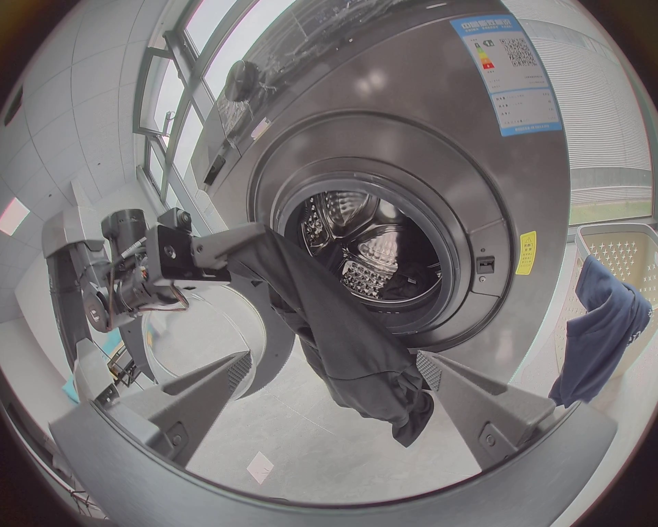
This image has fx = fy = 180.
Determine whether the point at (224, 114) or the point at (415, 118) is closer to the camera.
The point at (415, 118).
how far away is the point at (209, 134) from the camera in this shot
23.7 cm.
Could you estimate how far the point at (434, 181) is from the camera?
15.1 cm.
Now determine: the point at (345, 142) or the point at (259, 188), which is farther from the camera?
The point at (259, 188).
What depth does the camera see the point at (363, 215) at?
53.7 cm.
